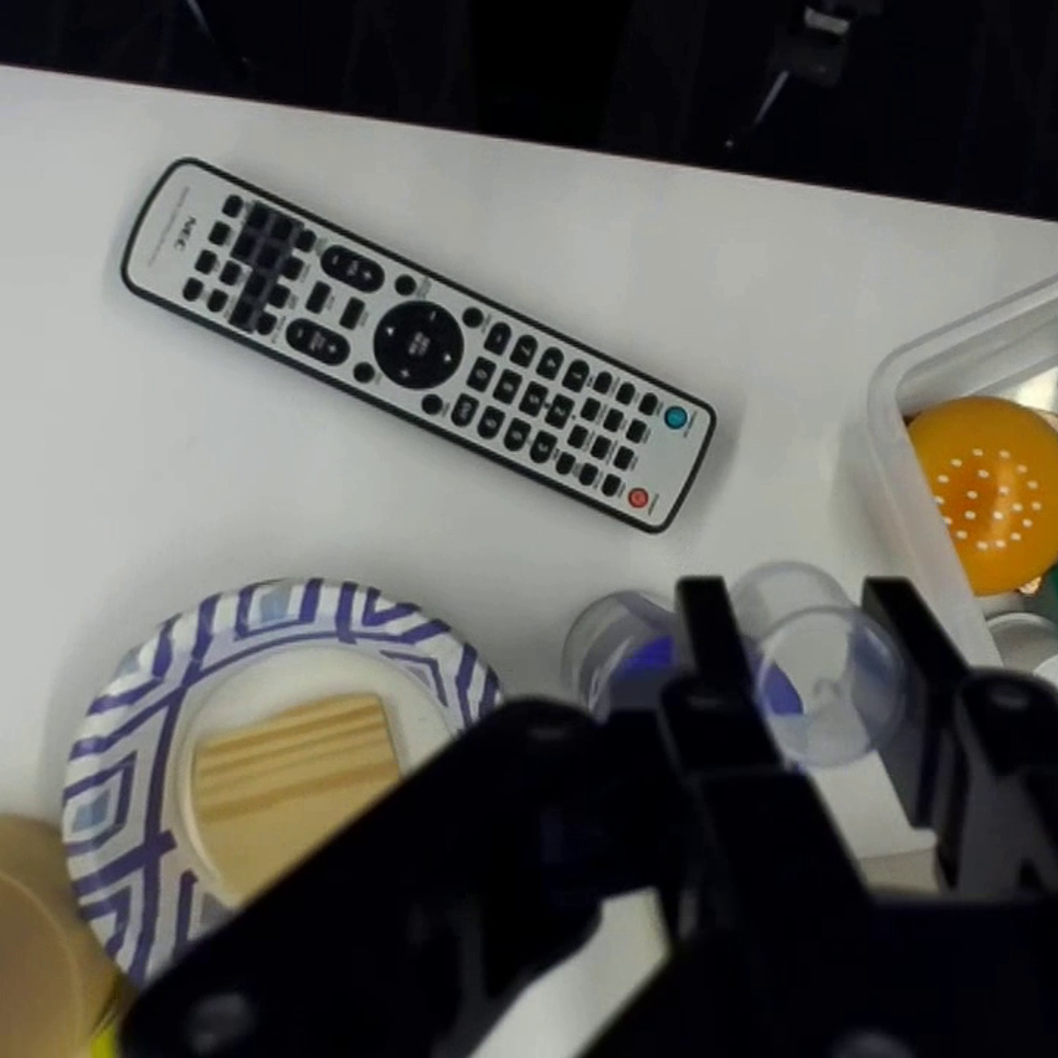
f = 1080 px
1. Does the width of the remote exceed 3 cm? Return a boolean.
True
2. If the orange dotted toy were picked up and set down at the remote, which way would it have moved across the image: left or right?
Left.
3. Toward the orange dotted toy in the image: is the remote moved up or down?
Down.
